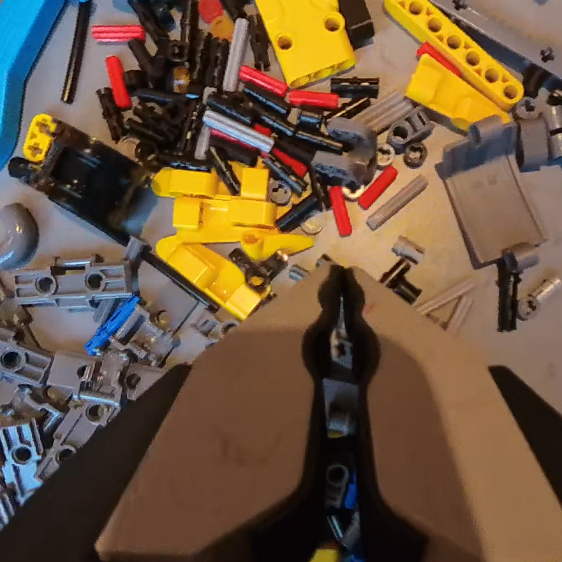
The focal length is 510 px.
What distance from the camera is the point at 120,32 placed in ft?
0.587

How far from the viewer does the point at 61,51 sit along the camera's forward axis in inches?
7.29

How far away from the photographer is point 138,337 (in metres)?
0.175

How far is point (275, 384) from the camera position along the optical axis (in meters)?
0.091

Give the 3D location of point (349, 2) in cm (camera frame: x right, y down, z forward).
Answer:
(2.3, -8.8, 16.9)

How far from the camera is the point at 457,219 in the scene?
0.168m

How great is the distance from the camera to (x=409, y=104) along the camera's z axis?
16.8 centimetres

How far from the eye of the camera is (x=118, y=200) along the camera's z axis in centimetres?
16.1

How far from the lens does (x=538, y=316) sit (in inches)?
6.44

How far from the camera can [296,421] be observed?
83 mm

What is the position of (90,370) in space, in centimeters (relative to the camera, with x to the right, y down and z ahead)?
(-5.7, 2.9, 16.7)
